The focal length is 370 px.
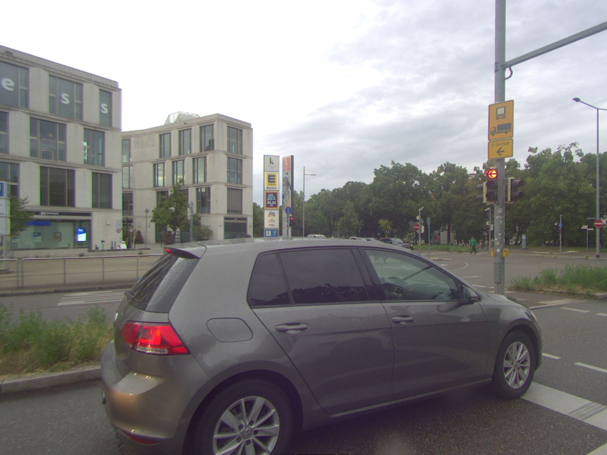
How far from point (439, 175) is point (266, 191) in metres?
44.1

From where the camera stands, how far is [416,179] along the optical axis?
60700 millimetres

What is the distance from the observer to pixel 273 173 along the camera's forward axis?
39.7m

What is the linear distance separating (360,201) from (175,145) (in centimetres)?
3199

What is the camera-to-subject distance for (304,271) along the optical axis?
11.5 ft

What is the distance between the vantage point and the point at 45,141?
42.4 metres

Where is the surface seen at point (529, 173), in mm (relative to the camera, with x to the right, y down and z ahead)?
(37090, -8593, 59919)

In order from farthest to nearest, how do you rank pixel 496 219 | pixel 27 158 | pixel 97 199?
pixel 496 219 → pixel 97 199 → pixel 27 158

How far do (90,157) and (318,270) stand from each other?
39922 mm

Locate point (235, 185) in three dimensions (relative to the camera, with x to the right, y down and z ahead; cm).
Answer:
(-926, -548, 5133)

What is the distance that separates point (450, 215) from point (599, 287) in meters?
48.3

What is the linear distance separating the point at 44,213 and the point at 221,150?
840 inches

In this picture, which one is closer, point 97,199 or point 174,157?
point 97,199

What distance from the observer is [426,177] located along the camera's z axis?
60.2m

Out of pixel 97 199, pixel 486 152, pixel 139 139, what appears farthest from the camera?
pixel 139 139

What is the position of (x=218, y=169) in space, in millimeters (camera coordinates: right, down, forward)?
(-10904, -7149, 48743)

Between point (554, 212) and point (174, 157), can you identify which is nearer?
point (554, 212)

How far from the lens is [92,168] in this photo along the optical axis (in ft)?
121

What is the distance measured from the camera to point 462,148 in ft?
31.6

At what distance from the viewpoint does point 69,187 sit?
1403 inches

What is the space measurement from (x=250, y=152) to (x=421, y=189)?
29.2 meters

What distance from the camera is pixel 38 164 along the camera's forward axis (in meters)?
33.6

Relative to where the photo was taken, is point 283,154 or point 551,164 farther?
point 551,164
